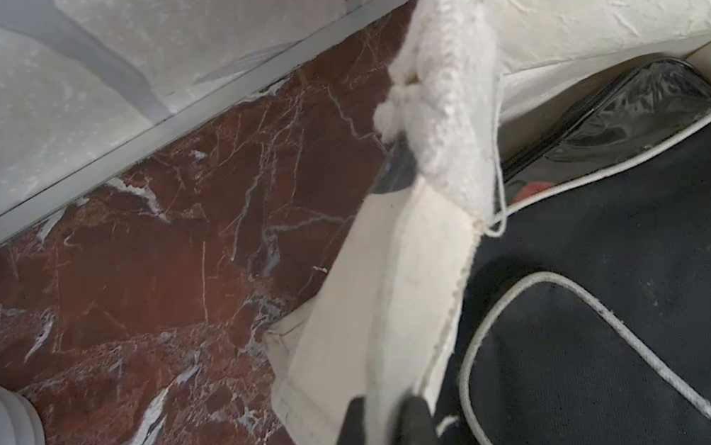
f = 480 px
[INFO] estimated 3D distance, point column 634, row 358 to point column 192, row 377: 30.4 cm.
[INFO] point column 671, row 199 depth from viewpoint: 24.3 cm.
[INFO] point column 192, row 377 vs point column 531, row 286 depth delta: 16.2 cm.
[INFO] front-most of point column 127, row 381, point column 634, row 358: Point column 634, row 358.
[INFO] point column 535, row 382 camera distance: 21.6 cm.
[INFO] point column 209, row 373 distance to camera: 38.5 cm.
